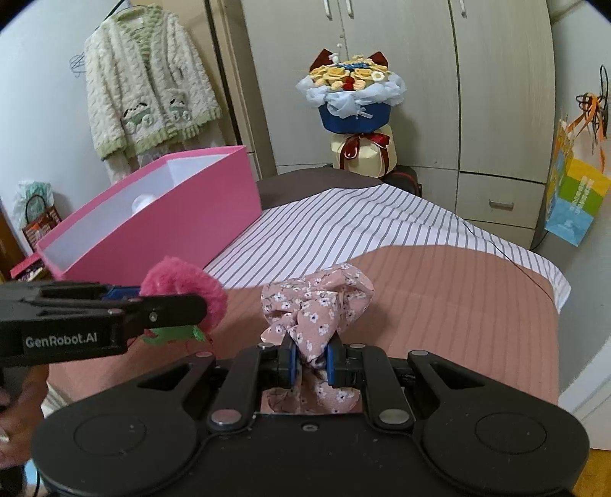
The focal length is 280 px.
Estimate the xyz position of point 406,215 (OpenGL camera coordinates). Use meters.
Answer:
(0.140, 0.078, -0.387)

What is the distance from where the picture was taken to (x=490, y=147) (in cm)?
73.1

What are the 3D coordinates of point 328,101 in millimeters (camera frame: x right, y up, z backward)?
(48, 410, -605)

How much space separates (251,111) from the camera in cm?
112.0

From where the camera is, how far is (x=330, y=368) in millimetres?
96

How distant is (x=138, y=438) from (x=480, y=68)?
1006 millimetres

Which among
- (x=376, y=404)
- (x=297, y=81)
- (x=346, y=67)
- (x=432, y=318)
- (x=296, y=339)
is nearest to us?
(x=376, y=404)

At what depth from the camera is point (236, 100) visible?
1.070 meters

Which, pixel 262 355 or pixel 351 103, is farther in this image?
pixel 351 103

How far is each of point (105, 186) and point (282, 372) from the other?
1745mm

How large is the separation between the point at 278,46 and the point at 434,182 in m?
0.734

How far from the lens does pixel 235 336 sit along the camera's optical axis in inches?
9.79

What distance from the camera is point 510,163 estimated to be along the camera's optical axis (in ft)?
2.392

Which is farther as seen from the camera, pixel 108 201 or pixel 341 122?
pixel 341 122

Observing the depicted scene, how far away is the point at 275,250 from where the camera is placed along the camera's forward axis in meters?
0.341

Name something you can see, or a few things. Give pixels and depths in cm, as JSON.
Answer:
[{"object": "cardigan", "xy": [144, 91], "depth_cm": 78.5}, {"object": "pink floral scrunchie", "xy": [317, 309], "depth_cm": 12.3}, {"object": "bed", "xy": [439, 290], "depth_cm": 25.4}, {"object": "flower bouquet", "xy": [353, 115], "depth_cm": 63.1}]

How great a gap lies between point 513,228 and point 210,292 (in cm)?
109.5

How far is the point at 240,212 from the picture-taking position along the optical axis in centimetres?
37.8
